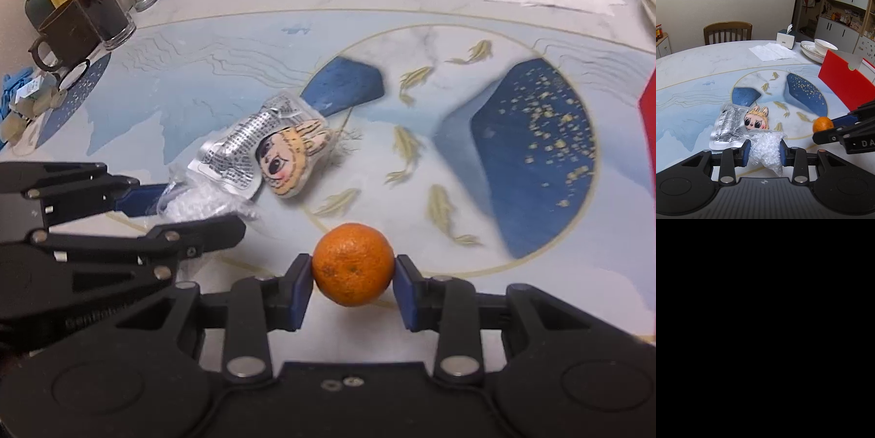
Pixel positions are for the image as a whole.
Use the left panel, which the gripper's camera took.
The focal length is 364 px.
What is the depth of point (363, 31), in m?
0.350
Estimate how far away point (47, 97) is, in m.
0.419
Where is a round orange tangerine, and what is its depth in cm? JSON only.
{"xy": [353, 264], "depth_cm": 13.3}
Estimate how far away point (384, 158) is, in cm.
26.1
